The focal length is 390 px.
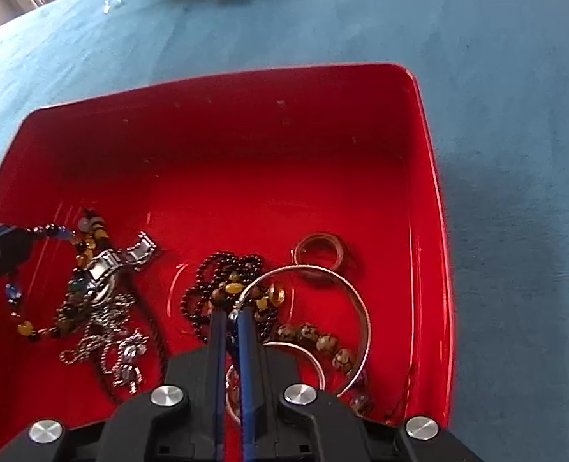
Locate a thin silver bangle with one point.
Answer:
[351,292]

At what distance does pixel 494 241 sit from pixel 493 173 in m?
0.046

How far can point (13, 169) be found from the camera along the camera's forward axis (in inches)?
8.37

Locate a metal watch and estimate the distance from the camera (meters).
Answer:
(116, 266), 0.210 meters

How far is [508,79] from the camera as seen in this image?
246mm

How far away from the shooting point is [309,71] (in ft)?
0.617

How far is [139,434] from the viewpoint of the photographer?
0.213 ft

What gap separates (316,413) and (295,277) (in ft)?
0.440

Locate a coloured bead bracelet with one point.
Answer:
(26, 329)

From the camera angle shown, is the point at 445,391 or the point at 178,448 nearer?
the point at 178,448

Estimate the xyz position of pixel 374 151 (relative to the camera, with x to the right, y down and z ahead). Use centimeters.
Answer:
(5.5, -4.7, 22.8)

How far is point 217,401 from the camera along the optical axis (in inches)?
3.25

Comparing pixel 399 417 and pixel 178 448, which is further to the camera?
pixel 399 417

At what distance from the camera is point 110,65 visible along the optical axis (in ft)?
1.108

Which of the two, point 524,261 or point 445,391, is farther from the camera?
point 524,261

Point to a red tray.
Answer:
(428,180)

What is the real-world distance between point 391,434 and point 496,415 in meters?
0.122

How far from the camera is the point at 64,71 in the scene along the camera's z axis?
35.8 cm

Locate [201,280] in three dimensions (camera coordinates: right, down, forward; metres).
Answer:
(-0.045, 0.027, 0.212)

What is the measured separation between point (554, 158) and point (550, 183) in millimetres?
22

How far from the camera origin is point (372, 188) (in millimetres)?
227
